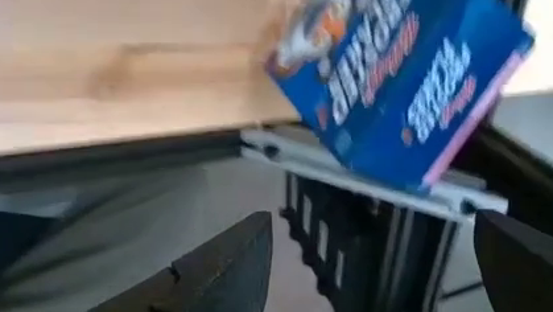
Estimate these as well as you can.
The blue box seen at (396, 61) is at a depth of 137 millimetres.
The estimated depth of the spot at (50, 16) from the camera is 202 millimetres.
Checking the spot at (335, 234) against the spot at (371, 57), the one with less depth is the spot at (371, 57).
The image puts the spot at (535, 300) at a depth of 73 millimetres.
Comparing the spot at (122, 79) and the spot at (360, 33), the more distant object is the spot at (122, 79).
